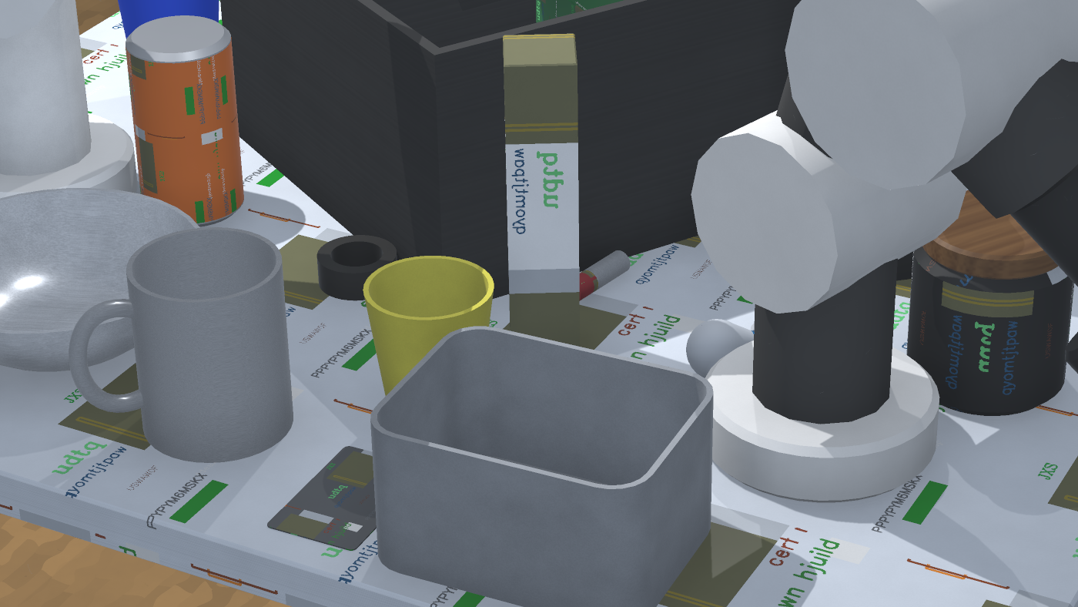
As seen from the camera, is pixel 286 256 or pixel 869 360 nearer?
pixel 869 360

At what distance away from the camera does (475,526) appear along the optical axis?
4.263 ft

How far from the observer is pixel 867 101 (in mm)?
1121

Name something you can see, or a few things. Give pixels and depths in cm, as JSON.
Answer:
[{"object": "card", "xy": [334, 503], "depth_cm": 139.2}, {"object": "box", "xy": [542, 185], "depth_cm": 145.2}]

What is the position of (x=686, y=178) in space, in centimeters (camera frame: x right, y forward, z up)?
(9.2, 162.2, 7.8)

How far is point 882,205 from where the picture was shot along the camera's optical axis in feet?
4.322

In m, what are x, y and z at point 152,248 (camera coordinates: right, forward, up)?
(-0.213, 1.437, 0.030)

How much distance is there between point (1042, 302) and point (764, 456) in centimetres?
18.0

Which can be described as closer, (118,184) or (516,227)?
(516,227)

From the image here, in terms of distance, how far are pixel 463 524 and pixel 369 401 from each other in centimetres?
19.7

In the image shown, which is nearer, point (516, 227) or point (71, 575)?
point (516, 227)

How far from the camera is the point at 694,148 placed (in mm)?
1616

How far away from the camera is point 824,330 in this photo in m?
1.360

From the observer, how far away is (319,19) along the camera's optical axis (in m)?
1.610

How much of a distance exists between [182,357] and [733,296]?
361mm

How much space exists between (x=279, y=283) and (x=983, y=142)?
1.476 feet

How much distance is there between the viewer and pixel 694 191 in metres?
1.358

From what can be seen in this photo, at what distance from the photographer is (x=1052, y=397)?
1463mm
